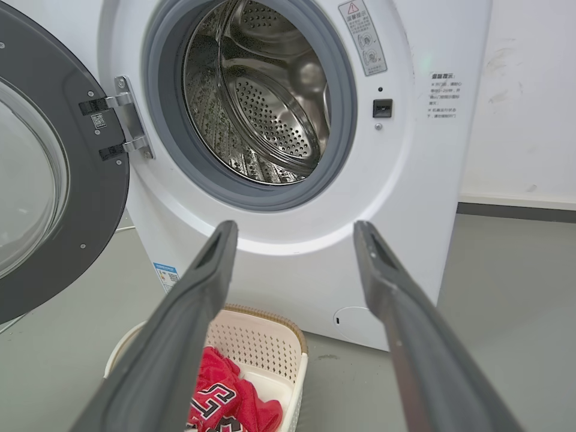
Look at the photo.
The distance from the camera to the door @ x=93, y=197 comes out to 48.2 centimeters.
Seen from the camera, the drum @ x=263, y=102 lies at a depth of 79.8 centimeters.
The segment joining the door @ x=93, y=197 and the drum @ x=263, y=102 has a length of 49.1 centimeters.
